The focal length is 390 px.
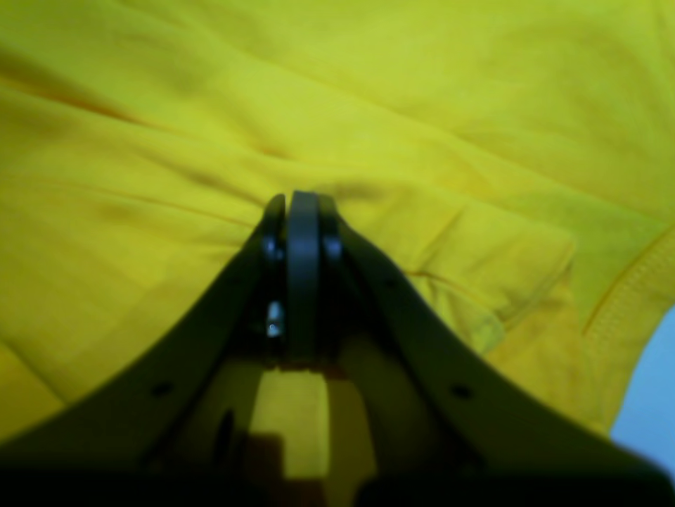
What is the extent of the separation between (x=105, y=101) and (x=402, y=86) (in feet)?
0.379

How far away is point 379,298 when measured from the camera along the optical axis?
7.8 cm

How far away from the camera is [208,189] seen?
132mm

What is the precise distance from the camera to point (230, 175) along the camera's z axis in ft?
0.433

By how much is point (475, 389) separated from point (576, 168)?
0.446ft

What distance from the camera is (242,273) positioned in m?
0.085

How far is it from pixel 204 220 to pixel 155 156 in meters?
0.028

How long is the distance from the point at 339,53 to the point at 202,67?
0.178ft

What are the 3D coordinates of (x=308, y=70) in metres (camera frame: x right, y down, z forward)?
(-0.012, -0.073, 0.154)

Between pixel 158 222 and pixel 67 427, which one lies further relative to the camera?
pixel 158 222

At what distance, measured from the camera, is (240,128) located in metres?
0.145

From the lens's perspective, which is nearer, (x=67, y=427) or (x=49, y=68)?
(x=67, y=427)

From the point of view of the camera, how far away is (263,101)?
0.482 ft

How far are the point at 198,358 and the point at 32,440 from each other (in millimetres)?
23

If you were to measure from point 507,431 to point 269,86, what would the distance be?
0.461 ft

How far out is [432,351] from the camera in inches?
2.57

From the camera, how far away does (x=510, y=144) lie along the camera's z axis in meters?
0.158

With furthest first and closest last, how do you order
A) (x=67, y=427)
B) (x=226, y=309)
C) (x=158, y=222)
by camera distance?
(x=158, y=222), (x=226, y=309), (x=67, y=427)

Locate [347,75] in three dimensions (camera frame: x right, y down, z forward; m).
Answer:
(0.004, -0.071, 0.155)

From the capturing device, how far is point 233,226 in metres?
0.131

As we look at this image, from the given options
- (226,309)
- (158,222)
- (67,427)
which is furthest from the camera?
(158,222)

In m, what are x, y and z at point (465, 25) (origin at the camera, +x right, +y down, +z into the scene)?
(0.051, -0.092, 0.160)

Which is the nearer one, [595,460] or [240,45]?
[595,460]
